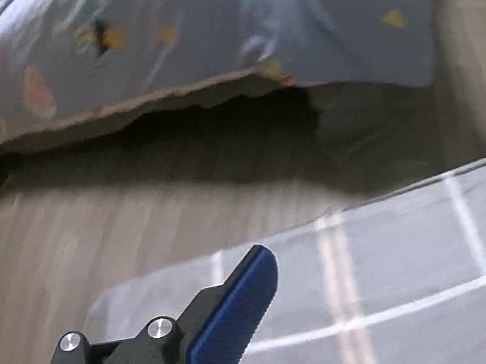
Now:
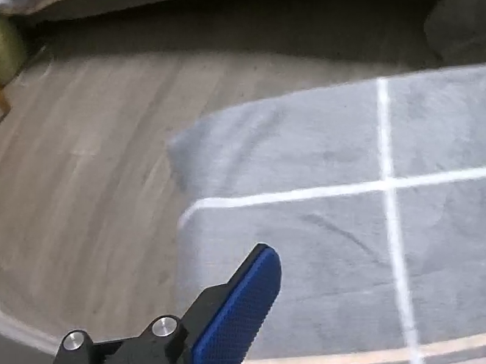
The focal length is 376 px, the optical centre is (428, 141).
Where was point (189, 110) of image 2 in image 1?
[130, 246]
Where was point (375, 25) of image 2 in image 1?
[276, 139]
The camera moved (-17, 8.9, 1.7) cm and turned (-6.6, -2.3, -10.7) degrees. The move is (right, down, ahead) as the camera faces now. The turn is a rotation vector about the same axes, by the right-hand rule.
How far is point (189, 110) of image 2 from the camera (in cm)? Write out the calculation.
Match in image 1: (130, 246)
Lens distortion: too large to triangulate
Depth ≈ 59.2 cm
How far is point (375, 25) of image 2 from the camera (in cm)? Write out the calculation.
Match in image 1: (276, 139)
Lens distortion: too large to triangulate
Depth ≈ 74.0 cm
